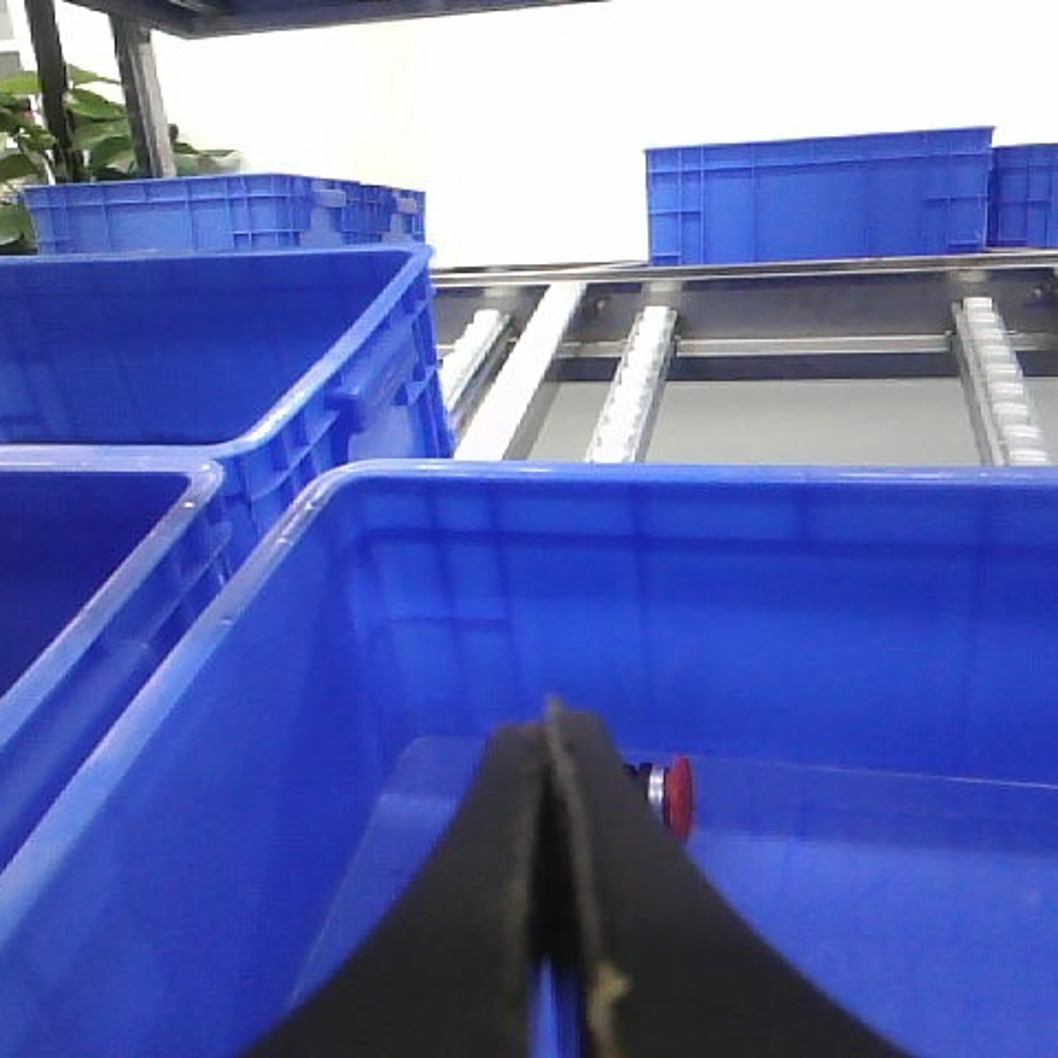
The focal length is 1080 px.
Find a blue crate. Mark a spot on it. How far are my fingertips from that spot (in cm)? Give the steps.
Where the fingertips would meet: at (554, 801), depth ≈ 11.7 cm
Blue crate: at (898, 192), depth ≈ 137.3 cm
Ahead = object depth - fingertip depth = 137.3 - 11.7 = 125.6 cm
Right of the fingertips ≈ 46.4 cm
Down from the fingertips ≈ -42.3 cm
Distance = √(ahead² + right² + down²) = √(125.6² + 46.4² + (-42.3)²) = 140.4 cm
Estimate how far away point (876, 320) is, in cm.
107.2
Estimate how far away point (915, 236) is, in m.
1.387
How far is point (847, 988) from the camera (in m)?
0.427
